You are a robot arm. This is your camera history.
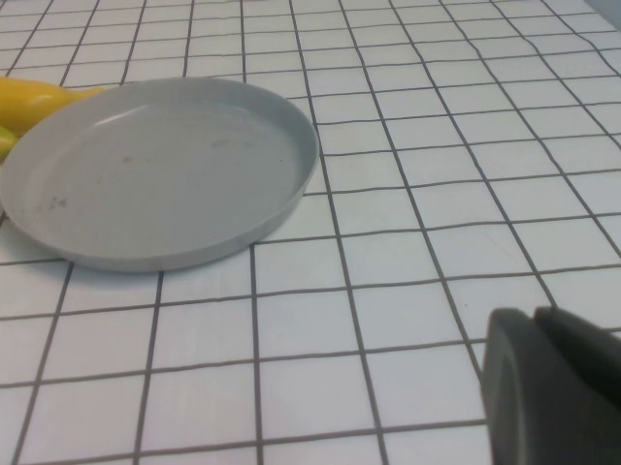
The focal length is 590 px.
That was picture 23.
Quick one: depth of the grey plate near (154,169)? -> About 0.379m
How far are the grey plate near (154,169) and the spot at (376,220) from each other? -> About 0.147m
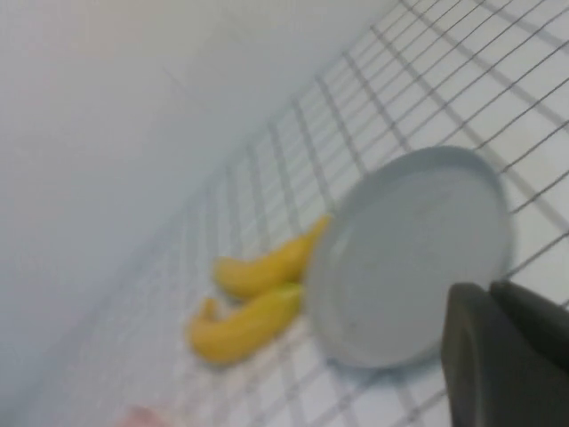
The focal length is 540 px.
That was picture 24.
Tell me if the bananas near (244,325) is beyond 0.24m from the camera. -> Yes
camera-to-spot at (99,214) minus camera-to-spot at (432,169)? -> About 0.377m
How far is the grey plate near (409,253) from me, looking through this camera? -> About 0.407m
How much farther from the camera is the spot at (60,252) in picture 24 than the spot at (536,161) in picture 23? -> 0.455m
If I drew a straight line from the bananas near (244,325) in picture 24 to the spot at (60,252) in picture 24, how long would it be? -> About 0.470m
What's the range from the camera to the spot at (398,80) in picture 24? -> About 0.583m
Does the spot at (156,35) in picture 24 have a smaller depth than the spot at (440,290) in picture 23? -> No
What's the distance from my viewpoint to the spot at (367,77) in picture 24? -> About 0.647m
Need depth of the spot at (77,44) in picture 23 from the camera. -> About 0.533m
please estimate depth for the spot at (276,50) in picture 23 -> About 0.512m
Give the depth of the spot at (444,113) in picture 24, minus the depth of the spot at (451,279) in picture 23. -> 0.176m
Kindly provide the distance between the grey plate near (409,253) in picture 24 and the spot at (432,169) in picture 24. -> About 0.077m
